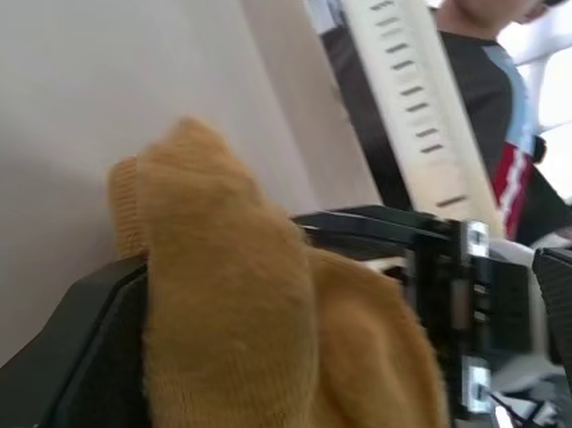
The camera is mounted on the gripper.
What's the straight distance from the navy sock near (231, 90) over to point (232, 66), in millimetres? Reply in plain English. I can't answer that: there isn't a navy sock in the photo.
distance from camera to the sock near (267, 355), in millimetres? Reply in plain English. By my estimate, the sock near (267, 355) is 81 millimetres from the camera.
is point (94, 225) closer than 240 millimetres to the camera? Yes.
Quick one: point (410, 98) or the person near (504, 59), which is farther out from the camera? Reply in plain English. Ranking the person near (504, 59) and point (410, 98) by depth, the farther comes out as the person near (504, 59).
